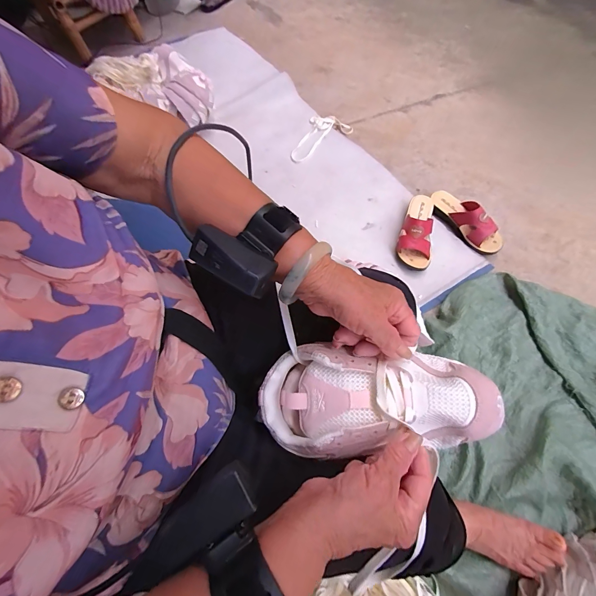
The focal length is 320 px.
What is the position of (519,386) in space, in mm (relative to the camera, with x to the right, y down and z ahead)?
(475, 189, 692)

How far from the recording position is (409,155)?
104.9 centimetres

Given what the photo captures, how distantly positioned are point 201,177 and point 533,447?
2.443 ft

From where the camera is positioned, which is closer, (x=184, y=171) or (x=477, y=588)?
(x=184, y=171)

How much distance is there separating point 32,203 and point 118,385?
117mm

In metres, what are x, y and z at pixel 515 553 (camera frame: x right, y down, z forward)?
(0.359, 0.422, 0.531)

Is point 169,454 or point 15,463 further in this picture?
point 169,454

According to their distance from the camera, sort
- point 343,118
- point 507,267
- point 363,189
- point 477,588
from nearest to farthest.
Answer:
point 477,588
point 507,267
point 363,189
point 343,118

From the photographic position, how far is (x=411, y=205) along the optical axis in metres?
0.91

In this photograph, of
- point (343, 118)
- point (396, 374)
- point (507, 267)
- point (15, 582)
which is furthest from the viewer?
point (343, 118)

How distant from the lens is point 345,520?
8.63 inches

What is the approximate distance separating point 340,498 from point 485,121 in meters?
1.22

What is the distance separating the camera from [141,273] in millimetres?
238

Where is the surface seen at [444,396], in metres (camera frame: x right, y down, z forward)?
(0.134, 0.090, 0.294)

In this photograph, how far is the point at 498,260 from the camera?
33.18 inches

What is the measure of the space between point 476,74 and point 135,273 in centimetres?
148.6

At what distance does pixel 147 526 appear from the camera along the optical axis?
10.66 inches

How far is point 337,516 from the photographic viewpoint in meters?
0.22

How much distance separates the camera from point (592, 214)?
865 mm

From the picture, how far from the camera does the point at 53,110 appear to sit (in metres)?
0.20

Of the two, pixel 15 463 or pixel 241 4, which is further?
pixel 241 4

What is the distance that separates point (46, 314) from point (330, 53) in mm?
1518

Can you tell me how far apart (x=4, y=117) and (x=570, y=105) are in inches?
58.83
